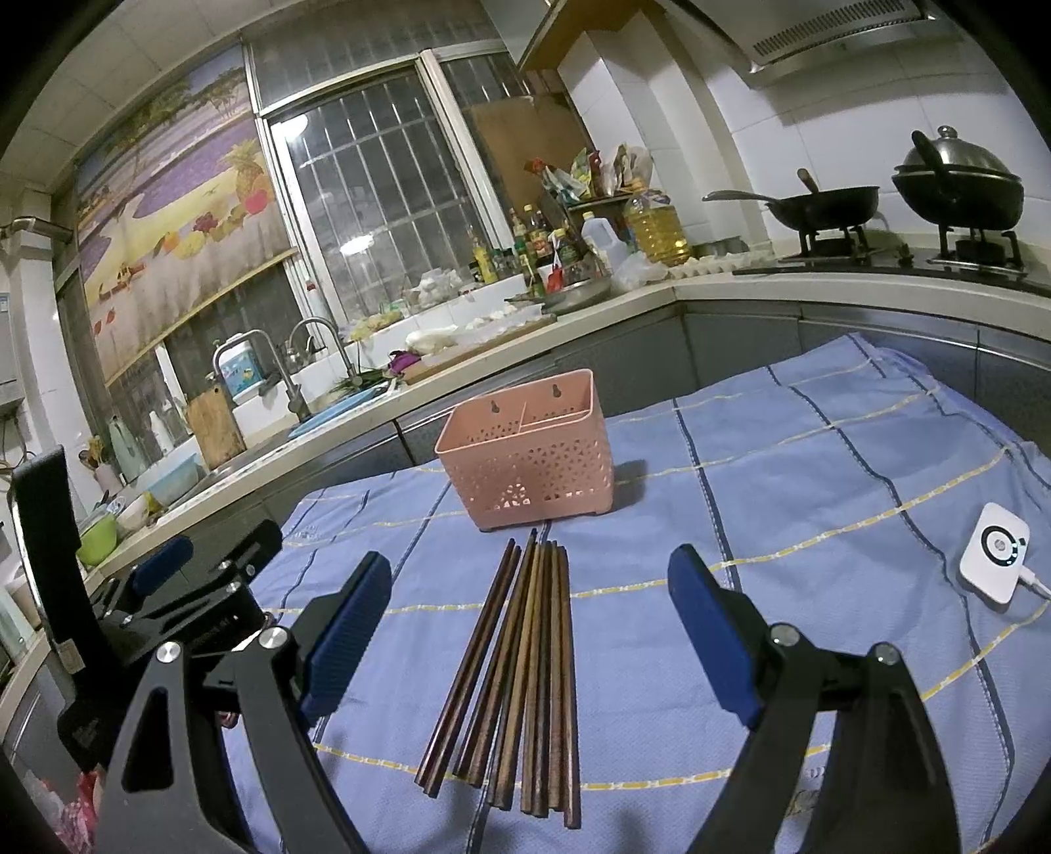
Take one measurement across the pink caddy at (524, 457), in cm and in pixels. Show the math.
Real size ≈ 15.5 cm
Edges: (508, 387), (539, 522)
Size in pixels = √((539 - 508)² + (522 - 387)²) = 139 px
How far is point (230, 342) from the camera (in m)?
0.922
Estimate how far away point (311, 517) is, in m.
0.631
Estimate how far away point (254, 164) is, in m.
0.967
